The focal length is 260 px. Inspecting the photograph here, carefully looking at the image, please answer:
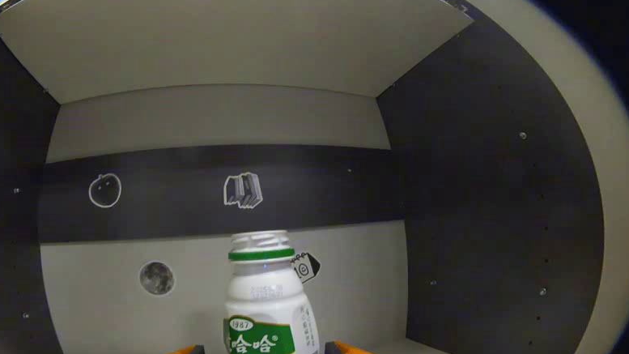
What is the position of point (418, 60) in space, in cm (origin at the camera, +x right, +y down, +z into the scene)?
(15.4, -19.3, 31.6)

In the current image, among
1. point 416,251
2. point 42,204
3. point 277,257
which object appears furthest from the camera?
point 416,251

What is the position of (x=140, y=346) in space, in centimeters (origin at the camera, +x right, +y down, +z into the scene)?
(-19.0, 21.1, 18.1)

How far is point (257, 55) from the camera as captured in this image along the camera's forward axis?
28.6cm

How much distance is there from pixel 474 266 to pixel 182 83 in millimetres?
437

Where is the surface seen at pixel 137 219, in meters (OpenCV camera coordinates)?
(-0.188, 0.046, 0.227)

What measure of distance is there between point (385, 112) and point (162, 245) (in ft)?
1.252

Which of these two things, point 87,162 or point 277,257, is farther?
point 87,162

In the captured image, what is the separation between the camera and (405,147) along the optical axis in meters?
0.361

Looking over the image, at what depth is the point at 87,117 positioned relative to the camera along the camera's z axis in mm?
238

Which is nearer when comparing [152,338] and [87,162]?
[152,338]

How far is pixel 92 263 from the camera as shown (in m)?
0.192

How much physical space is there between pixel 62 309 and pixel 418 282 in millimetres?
475

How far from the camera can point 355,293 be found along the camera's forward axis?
29.7 cm

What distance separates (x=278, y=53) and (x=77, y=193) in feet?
1.009

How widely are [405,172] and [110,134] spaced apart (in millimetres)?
398

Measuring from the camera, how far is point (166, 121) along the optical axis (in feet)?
0.902

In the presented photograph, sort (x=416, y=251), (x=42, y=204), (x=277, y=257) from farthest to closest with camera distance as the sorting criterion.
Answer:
(x=416, y=251)
(x=42, y=204)
(x=277, y=257)

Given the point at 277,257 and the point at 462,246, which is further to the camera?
the point at 462,246

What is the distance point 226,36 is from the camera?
0.242 m

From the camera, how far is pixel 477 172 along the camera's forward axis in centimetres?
24.7

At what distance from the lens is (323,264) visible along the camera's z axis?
290 mm
